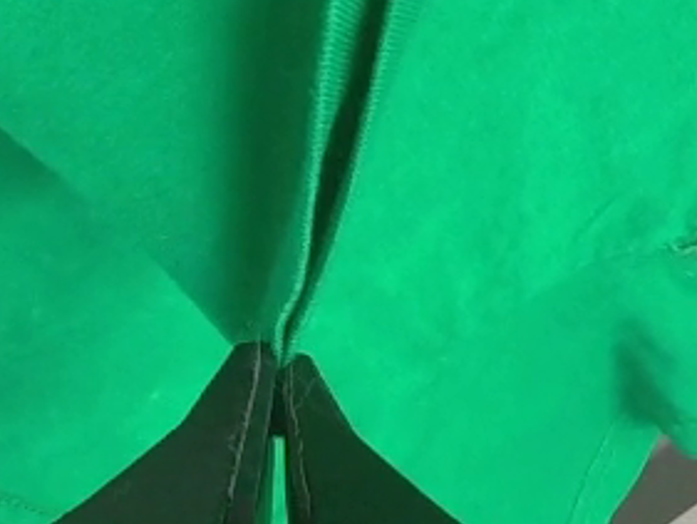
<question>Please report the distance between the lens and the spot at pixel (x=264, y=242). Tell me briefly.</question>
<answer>Close to 15.4 centimetres.</answer>
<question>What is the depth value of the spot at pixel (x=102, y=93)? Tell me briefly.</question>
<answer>Around 14.6 centimetres.</answer>
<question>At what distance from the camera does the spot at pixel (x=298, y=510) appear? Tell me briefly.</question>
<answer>It's roughly 8.5 centimetres from the lens.</answer>
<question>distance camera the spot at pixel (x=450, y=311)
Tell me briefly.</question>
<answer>About 26.4 centimetres.</answer>
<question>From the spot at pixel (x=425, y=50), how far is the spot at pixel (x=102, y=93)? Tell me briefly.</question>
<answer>It comes to 8.8 centimetres.</answer>
